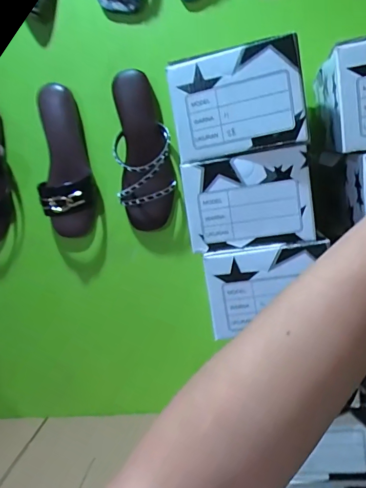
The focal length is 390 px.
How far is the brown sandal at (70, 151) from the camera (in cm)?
63.0
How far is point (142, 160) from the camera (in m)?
0.579
